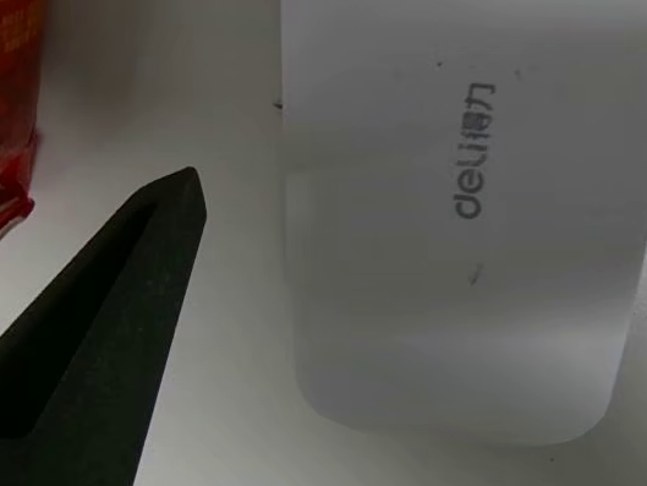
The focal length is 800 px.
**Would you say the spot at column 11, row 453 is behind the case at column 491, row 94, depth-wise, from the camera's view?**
no

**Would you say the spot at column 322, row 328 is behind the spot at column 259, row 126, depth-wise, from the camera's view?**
no

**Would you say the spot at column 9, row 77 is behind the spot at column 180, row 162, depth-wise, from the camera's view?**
no

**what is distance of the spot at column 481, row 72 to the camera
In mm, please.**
114 mm

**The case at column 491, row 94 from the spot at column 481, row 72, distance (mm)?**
4 mm

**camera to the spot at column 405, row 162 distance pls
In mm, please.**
123 mm

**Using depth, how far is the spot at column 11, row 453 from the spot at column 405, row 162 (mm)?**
68 mm

